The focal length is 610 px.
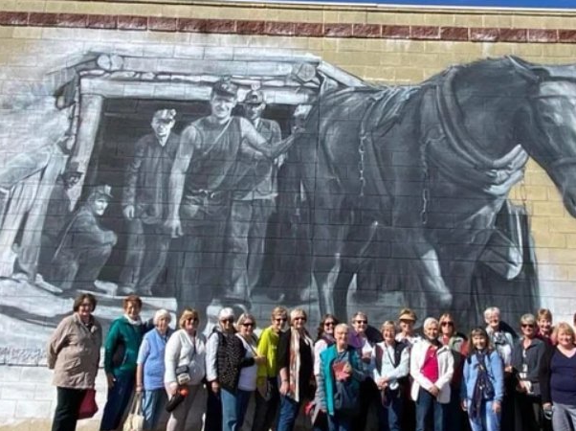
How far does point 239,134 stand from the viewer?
7.93 metres

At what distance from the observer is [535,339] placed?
6313 mm

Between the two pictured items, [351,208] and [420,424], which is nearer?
[420,424]

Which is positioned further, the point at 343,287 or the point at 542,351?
the point at 343,287

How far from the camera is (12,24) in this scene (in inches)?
336

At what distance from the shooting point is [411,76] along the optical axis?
8.02 meters

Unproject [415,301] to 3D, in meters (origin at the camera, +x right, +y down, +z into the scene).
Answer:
(1.56, 1.04, 7.36)

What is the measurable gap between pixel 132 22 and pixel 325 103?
2932mm

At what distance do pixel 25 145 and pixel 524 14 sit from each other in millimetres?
6940

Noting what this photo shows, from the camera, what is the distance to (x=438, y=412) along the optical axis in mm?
6133

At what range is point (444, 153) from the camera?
774cm

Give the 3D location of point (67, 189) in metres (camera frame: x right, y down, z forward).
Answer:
(-2.80, -0.34, 7.94)

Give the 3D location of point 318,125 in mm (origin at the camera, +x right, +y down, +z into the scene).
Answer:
(398, -1175, 7900)

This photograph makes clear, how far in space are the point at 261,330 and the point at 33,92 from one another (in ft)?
14.5

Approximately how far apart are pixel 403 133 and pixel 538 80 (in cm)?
199

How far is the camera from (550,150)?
765 centimetres

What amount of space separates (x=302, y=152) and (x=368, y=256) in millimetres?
1583

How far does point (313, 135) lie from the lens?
7.88 m

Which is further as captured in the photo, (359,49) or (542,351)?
(359,49)

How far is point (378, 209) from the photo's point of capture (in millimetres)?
7653

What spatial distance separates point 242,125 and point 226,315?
262cm
